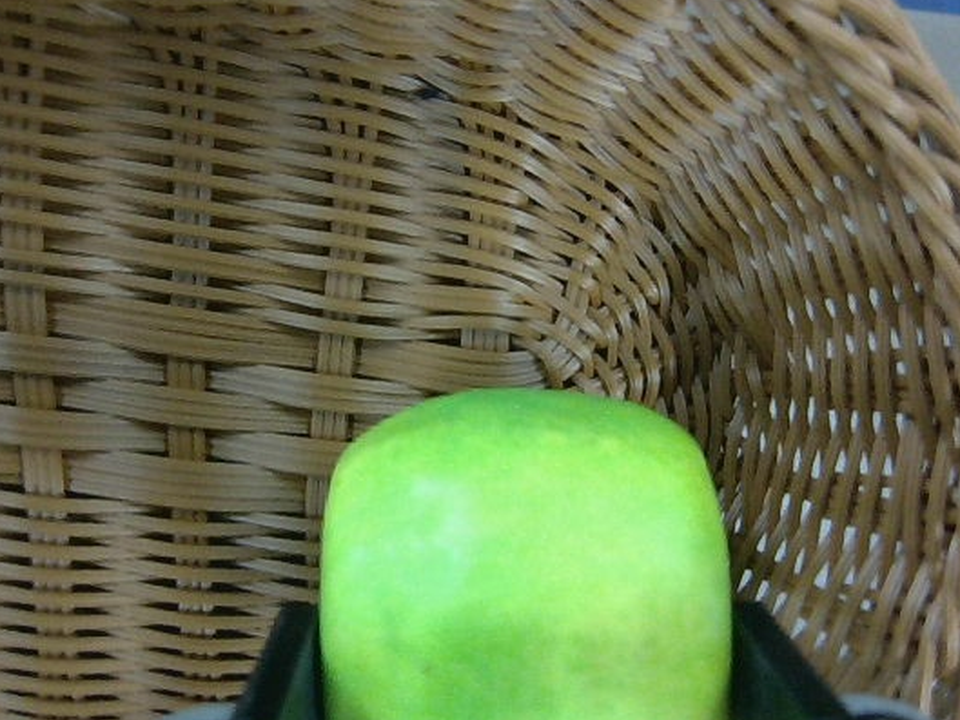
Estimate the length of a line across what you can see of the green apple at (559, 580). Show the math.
True size ≈ 7.0 cm
Edge pixels: (322, 580), (728, 580)
Size in the image = 728 − 322 = 406 px
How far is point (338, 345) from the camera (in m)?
0.19
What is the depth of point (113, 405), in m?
0.18
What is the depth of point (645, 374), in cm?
20.0
